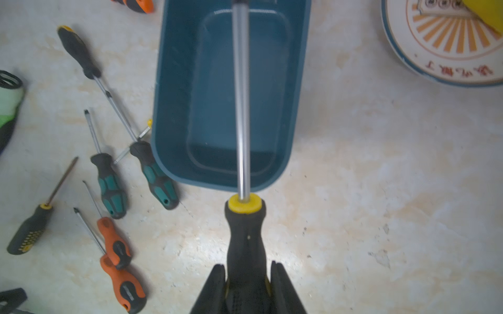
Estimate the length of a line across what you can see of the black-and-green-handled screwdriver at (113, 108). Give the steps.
Actual span ≈ 31.4 cm
Edge pixels: (62, 26), (174, 207)
Span in pixels = √((174 − 62)² + (207 − 26)²) = 213 px
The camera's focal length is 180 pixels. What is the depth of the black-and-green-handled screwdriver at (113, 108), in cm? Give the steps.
Distance from the camera = focal length × actual span ÷ span in pixels = 180 × 31.4 ÷ 213 = 26.5 cm
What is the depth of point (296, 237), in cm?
24.9
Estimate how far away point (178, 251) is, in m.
0.28
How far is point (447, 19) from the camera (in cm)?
20.9
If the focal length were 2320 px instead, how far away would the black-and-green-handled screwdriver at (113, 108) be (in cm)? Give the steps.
Distance from the camera = focal length × actual span ÷ span in pixels = 2320 × 31.4 ÷ 213 = 342.0 cm
